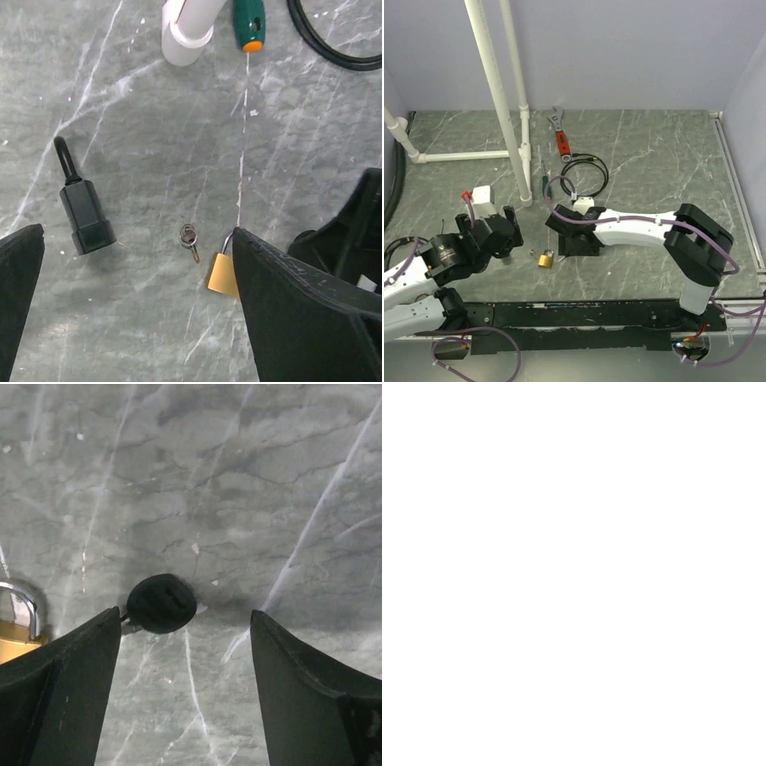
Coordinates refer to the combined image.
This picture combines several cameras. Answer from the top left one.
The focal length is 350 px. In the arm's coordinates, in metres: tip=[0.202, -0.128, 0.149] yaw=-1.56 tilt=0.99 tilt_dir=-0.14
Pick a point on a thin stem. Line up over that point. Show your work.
Thin stem: pixel (67, 159)
Where the gripper would land: (113, 229)
Gap right in the image ≈ -0.032 m
Gap up in the image ≈ 0.052 m
Image right, in the arm's axes = (cos(yaw), sin(yaw)) = (cos(-1.56), sin(-1.56)) = (0.011, -1.000)
Image up, in the arm's axes = (-sin(yaw), cos(yaw)) = (1.000, 0.011)
Move = gap right · image right + gap up · image up = -0.032 · (0.011, -1.000) + 0.052 · (1.000, 0.011) = (0.052, 0.033) m
Target = tip + move = (0.202, -0.128) + (0.052, 0.033) = (0.254, -0.095) m
Distance to move = √(0.052² + 0.033²) = 0.062 m
Lined up before the move (within 0.02 m)? 0.062 ≥ 0.02, so no
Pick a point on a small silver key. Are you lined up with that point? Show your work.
Small silver key: pixel (189, 236)
Where the gripper would land: (113, 229)
Gap right in the image ≈ 0.071 m
Gap up in the image ≈ -0.007 m
Image right, in the arm's axes = (cos(yaw), sin(yaw)) = (cos(-1.56), sin(-1.56)) = (0.011, -1.000)
Image up, in the arm's axes = (-sin(yaw), cos(yaw)) = (1.000, 0.011)
Move = gap right · image right + gap up · image up = 0.071 · (0.011, -1.000) + (-0.007) · (1.000, 0.011) = (-0.006, -0.071) m
Target = tip + move = (0.202, -0.128) + (-0.006, -0.071) = (0.196, -0.199) m
Distance to move = √((-0.006)² + (-0.071)²) = 0.071 m
Lined up (within 0.02 m)? 0.071 ≥ 0.02, so no
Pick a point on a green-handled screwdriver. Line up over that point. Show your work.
Green-handled screwdriver: pixel (248, 19)
Where the gripper would land: (113, 229)
Gap right in the image ≈ 0.113 m
Gap up in the image ≈ 0.177 m
Image right, in the arm's axes = (cos(yaw), sin(yaw)) = (cos(-1.56), sin(-1.56)) = (0.011, -1.000)
Image up, in the arm's axes = (-sin(yaw), cos(yaw)) = (1.000, 0.011)
Move = gap right · image right + gap up · image up = 0.113 · (0.011, -1.000) + 0.177 · (1.000, 0.011) = (0.178, -0.111) m
Target = tip + move = (0.202, -0.128) + (0.178, -0.111) = (0.380, -0.239) m
Distance to move = √(0.178² + (-0.111)²) = 0.210 m
Lined up before the move (within 0.02 m)? 0.210 ≥ 0.02, so no
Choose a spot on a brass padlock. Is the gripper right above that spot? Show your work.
Brass padlock: pixel (222, 274)
Where the gripper would land: (113, 229)
Gap right in the image ≈ 0.098 m
Gap up in the image ≈ -0.038 m
Image right, in the arm's axes = (cos(yaw), sin(yaw)) = (cos(-1.56), sin(-1.56)) = (0.011, -1.000)
Image up, in the arm's axes = (-sin(yaw), cos(yaw)) = (1.000, 0.011)
Move = gap right · image right + gap up · image up = 0.098 · (0.011, -1.000) + (-0.038) · (1.000, 0.011) = (-0.037, -0.098) m
Target = tip + move = (0.202, -0.128) + (-0.037, -0.098) = (0.165, -0.226) m
Distance to move = √((-0.037)² + (-0.098)²) = 0.105 m
Lined up (within 0.02 m)? 0.105 ≥ 0.02, so no
